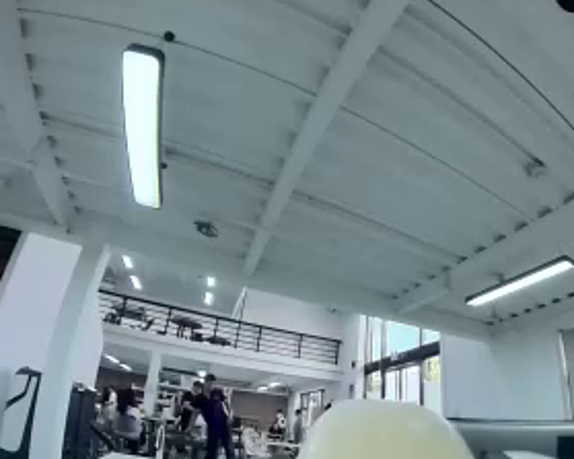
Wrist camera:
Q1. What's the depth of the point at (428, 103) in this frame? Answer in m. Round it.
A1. 1.57

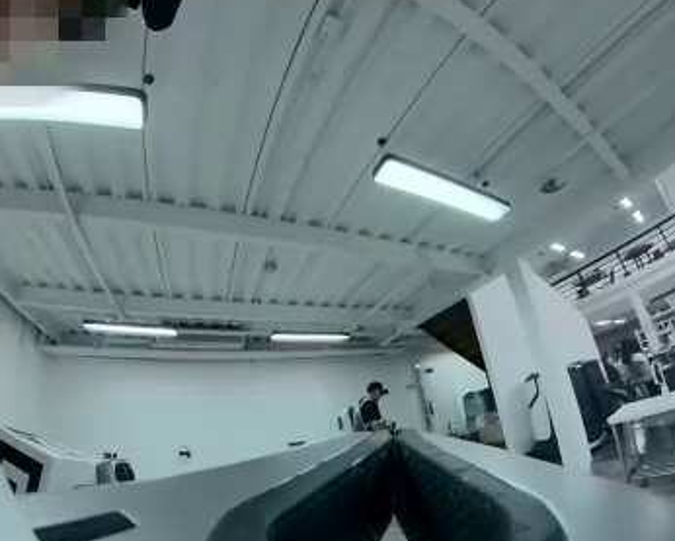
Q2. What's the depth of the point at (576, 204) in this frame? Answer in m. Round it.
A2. 2.31

